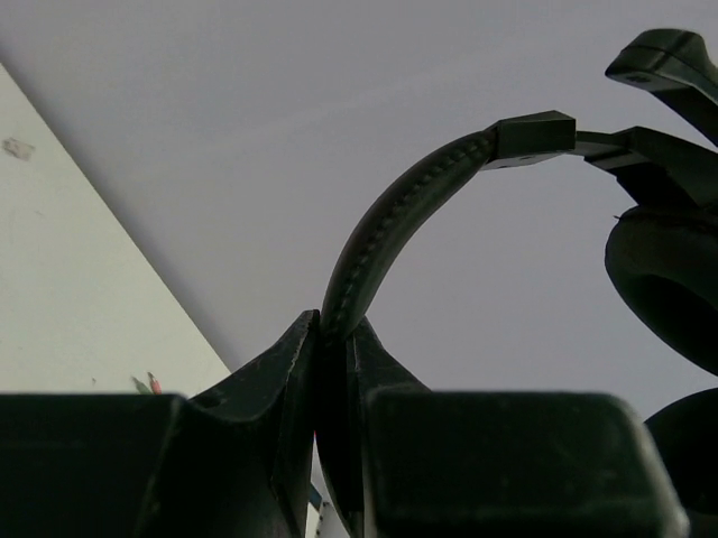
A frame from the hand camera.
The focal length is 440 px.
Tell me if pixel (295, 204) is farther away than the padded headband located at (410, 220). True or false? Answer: true
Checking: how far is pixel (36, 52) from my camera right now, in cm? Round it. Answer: 46cm
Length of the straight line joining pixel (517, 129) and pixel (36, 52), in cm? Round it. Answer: 54cm
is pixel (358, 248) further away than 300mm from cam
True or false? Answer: false
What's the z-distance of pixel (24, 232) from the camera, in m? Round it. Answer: 0.46m
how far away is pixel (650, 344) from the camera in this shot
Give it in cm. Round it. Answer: 56cm
